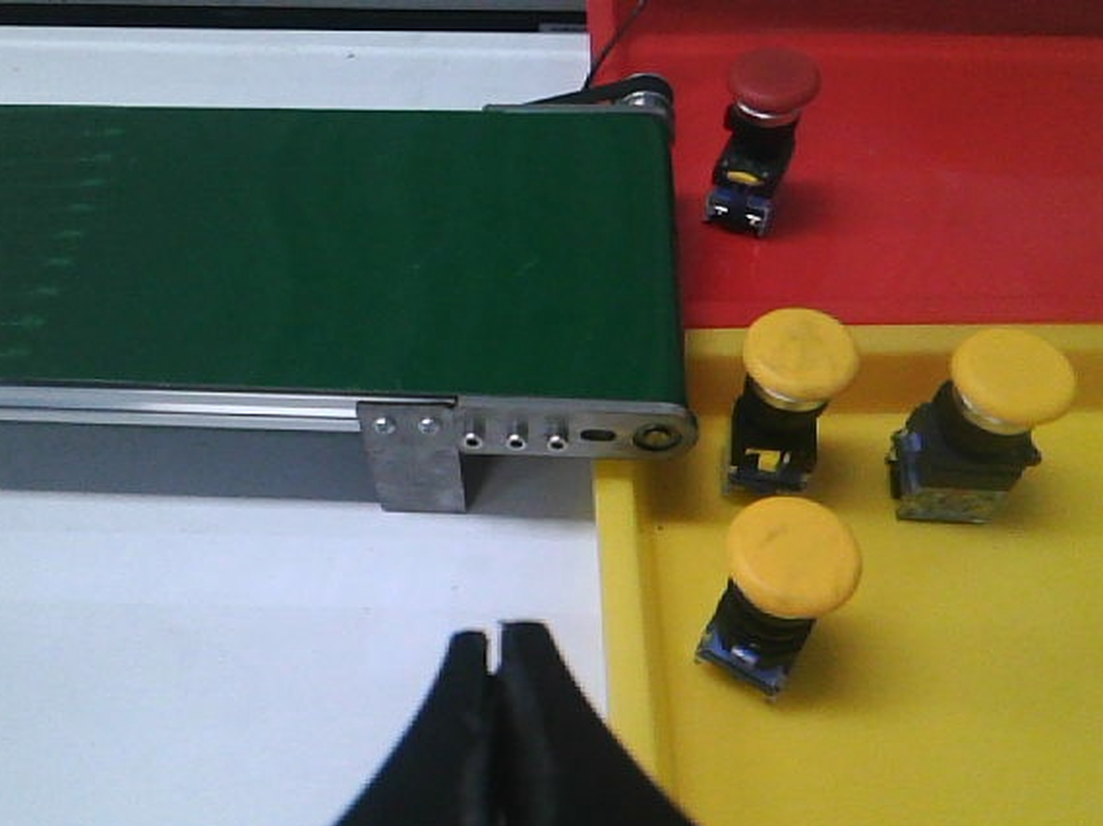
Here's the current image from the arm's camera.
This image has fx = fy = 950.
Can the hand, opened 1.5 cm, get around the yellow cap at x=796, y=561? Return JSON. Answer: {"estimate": false}
